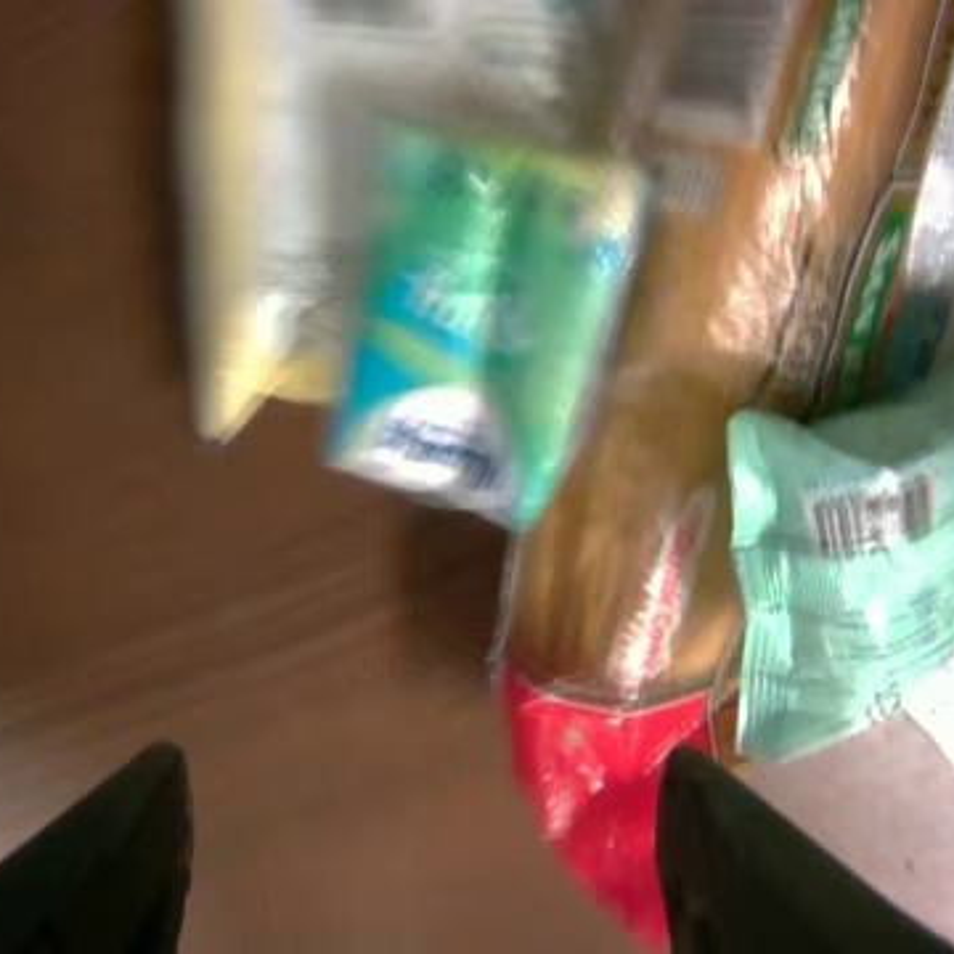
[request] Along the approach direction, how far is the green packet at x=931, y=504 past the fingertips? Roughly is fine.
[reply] 81 mm.
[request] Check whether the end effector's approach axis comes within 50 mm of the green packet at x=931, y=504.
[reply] No.
